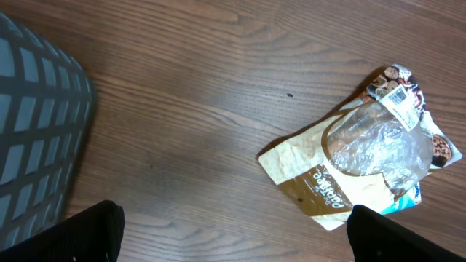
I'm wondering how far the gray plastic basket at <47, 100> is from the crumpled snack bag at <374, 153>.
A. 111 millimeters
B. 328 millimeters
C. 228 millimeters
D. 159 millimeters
B

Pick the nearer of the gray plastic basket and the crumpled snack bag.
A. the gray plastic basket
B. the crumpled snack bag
A

